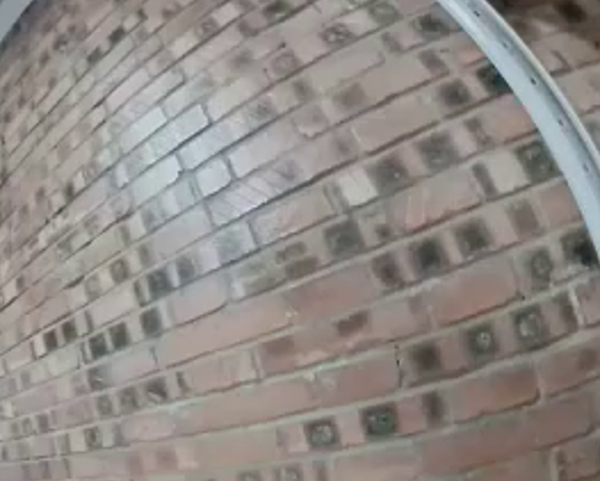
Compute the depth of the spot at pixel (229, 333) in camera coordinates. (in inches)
Estimated at 20.5 inches.
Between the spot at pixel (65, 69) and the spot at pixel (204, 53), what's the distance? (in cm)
My estimate is 43.2 centimeters.
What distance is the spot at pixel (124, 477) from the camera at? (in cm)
It's 49.0 centimeters away.
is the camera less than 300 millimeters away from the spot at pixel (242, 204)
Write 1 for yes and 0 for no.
0
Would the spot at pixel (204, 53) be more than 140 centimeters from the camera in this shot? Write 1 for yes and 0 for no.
0
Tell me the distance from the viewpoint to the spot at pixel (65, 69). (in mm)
Around 773 millimeters.
